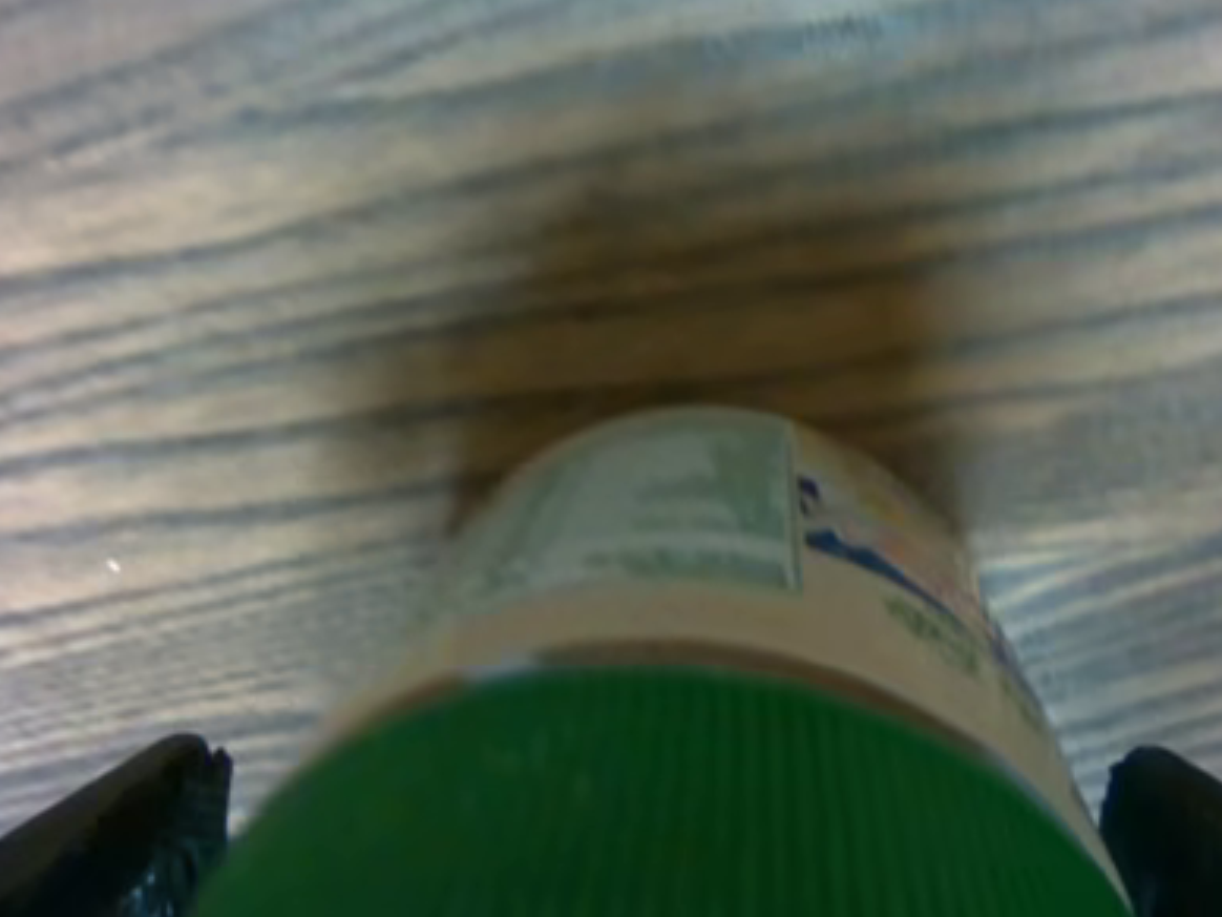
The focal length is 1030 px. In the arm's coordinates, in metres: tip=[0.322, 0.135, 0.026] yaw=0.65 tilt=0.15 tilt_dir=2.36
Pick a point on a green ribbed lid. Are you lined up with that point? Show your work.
Green ribbed lid: pixel (675, 773)
Going straight down, the gripper lands at: (699, 627)
Gap right in the image ≈ 0.001 m
Gap up in the image ≈ 0.022 m (as if seen from straight overhead; perspective puts the point's pixel below the landing spot)
Image right, in the arm's axes = (cos(yaw), sin(yaw)) = (cos(0.65), sin(0.65)) = (0.796, 0.605)
Image up, in the arm's axes = (-sin(yaw), cos(yaw)) = (-0.605, 0.796)
Move = gap right · image right + gap up · image up = 0.001 · (0.796, 0.605) + 0.022 · (-0.605, 0.796) = (-0.013, 0.018) m
New position = tip + move = (0.322, 0.135) + (-0.013, 0.018) = (0.309, 0.153) m
Length of the move = √((-0.013)² + 0.018²) = 0.022 m
Lined up (within 0.02 m)? 0.022 ≥ 0.02, so no
